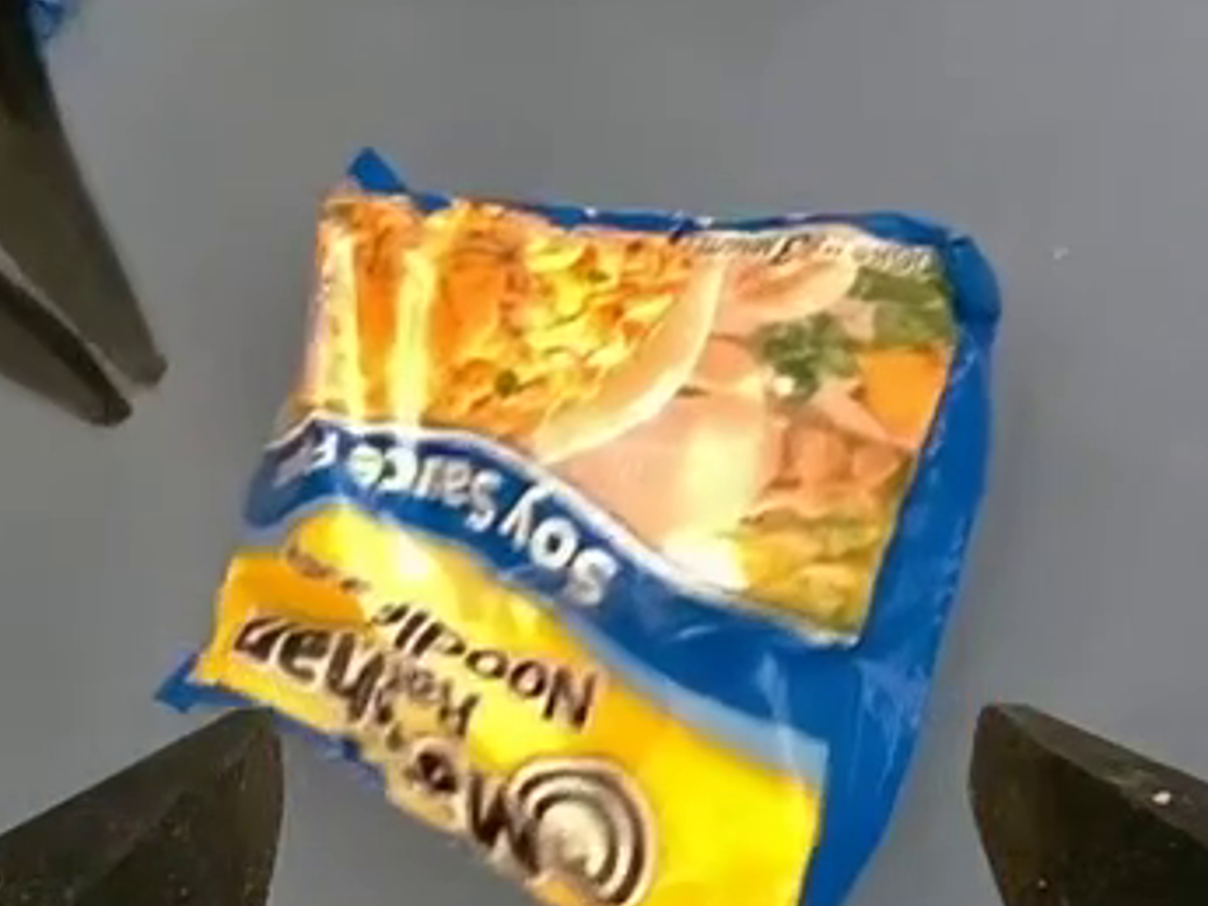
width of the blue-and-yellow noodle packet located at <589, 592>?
Around 11.0 centimetres.
